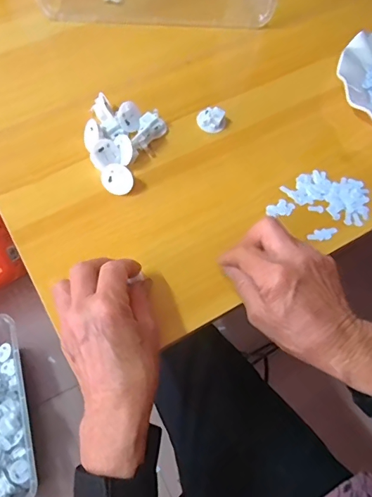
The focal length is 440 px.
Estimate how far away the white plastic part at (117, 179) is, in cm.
45.9
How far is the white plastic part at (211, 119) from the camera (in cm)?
49.9
